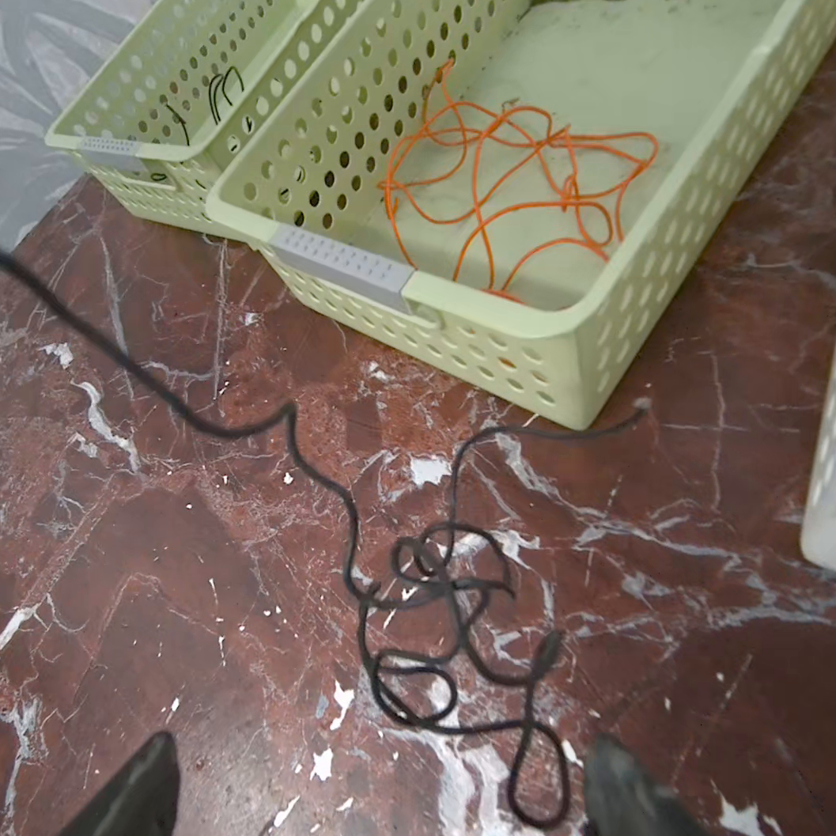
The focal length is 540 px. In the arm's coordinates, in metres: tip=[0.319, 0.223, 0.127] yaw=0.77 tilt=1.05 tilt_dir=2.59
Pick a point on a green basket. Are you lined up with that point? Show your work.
Green basket: pixel (686, 57)
Going straight down, the gripper lands at: (502, 771)
Error right in the image ~ 0.144 m
Error up in the image ~ 0.318 m
Image right, in the arm's axes = (cos(yaw), sin(yaw)) = (cos(0.77), sin(0.77)) = (0.718, 0.696)
Image up, in the arm's axes = (-sin(yaw), cos(yaw)) = (-0.696, 0.718)
Move = error right * image right + error up * image up = 0.144 * (0.718, 0.696) + 0.318 * (-0.696, 0.718) = (-0.118, 0.329) m
Target = tip + move = (0.319, 0.223) + (-0.118, 0.329) = (0.201, 0.552) m
Distance to move = sqrt((-0.118)**2 + 0.329**2) = 0.350 m
Lined up (within 0.02 m)? 0.350 >= 0.02, so no
